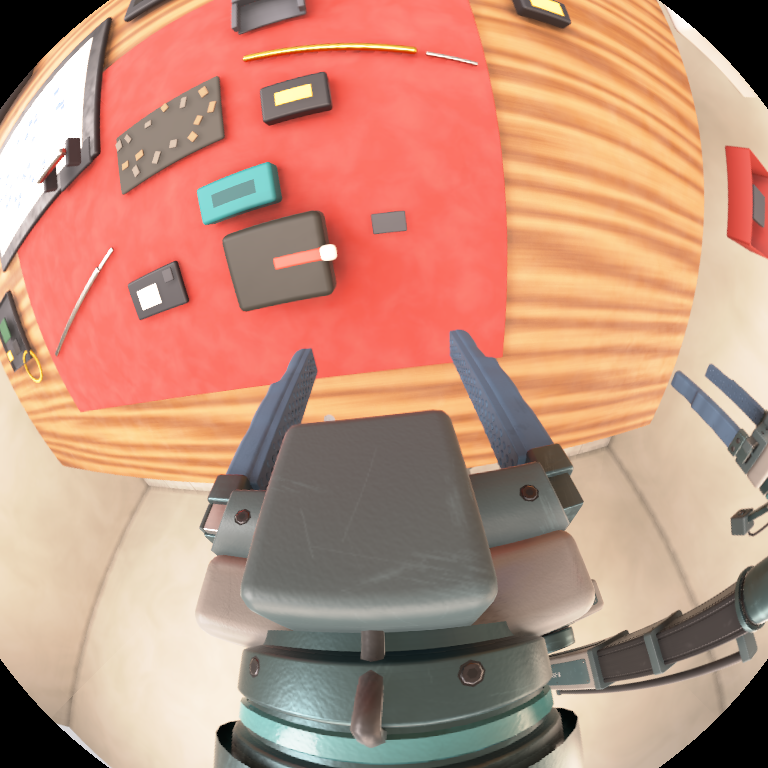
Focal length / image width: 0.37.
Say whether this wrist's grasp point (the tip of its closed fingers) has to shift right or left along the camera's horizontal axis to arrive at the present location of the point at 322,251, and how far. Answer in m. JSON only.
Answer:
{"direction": "left", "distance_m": 0.056}

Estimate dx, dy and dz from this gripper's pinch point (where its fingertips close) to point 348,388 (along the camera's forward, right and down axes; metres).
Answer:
(0.239, -0.050, 0.026)

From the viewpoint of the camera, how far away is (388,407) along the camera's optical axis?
428 mm

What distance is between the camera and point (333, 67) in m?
0.17

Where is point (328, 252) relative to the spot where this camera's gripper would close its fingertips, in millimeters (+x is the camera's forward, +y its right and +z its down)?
(77, -51, -104)

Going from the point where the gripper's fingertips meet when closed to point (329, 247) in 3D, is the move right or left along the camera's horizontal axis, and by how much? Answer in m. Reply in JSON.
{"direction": "left", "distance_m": 0.050}

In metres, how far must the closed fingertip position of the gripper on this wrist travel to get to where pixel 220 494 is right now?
0.12

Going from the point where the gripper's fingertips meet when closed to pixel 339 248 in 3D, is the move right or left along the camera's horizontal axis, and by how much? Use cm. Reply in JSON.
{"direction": "left", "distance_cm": 4.9}

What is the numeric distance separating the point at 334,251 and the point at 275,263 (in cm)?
6.1

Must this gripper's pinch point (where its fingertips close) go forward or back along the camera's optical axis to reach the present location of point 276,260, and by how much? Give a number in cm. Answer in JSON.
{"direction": "forward", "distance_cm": 8.1}

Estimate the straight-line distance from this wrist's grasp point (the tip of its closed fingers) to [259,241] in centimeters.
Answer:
18.5

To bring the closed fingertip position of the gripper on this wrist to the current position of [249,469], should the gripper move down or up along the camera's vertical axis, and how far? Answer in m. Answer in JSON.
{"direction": "down", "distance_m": 0.048}

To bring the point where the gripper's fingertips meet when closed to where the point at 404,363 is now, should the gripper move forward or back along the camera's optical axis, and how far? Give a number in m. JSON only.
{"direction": "forward", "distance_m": 0.211}

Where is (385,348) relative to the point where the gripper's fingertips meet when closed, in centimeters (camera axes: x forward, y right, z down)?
(19.8, 0.3, -2.6)

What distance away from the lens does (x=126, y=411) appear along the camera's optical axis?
425 millimetres

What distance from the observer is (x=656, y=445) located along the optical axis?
1125mm

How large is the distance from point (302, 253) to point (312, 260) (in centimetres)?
1.2

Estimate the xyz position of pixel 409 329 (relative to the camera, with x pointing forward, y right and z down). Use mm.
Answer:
(352, 32, -68)

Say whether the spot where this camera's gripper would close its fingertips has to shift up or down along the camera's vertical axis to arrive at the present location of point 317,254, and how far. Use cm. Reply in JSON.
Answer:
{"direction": "up", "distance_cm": 10.4}
